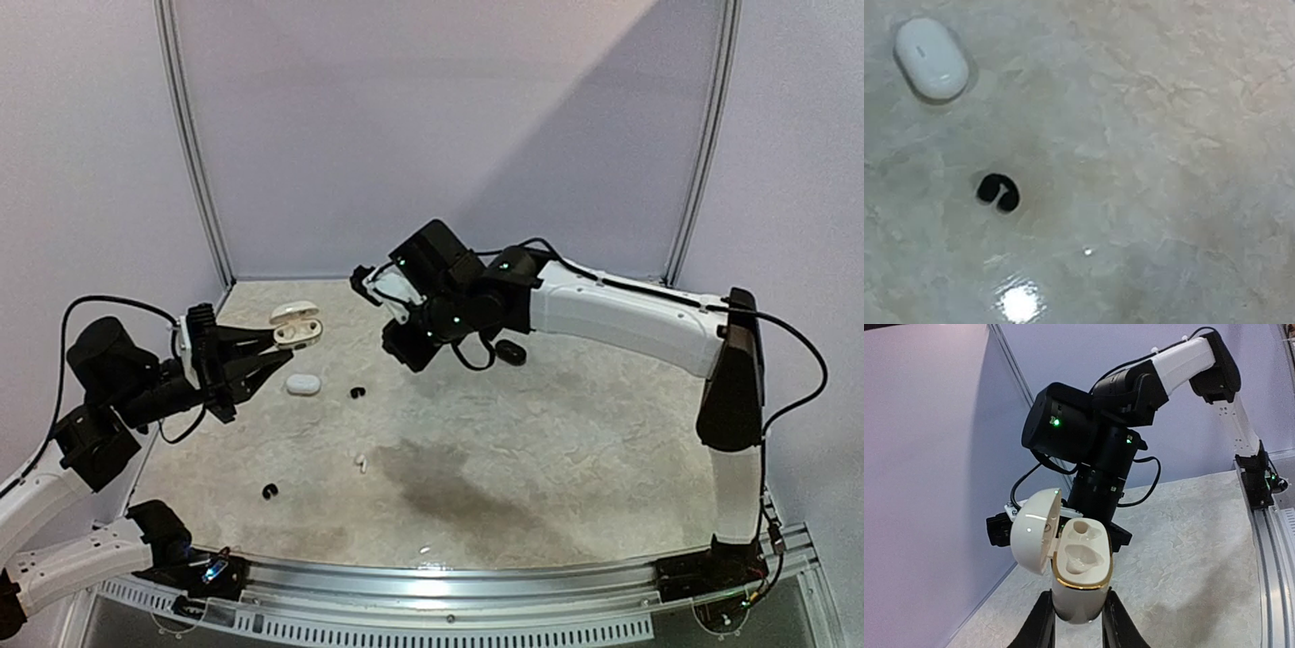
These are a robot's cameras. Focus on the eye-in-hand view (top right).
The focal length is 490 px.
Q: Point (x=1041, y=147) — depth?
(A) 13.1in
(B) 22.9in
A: A
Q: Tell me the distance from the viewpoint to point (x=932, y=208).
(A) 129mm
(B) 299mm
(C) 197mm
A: B
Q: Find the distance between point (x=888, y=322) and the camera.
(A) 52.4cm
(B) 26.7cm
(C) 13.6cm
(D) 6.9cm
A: B
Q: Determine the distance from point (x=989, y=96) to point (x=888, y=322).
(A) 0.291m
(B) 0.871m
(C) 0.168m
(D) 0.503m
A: C
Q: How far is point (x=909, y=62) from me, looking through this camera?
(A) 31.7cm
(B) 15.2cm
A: A
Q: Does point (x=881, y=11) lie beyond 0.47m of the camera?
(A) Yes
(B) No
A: B
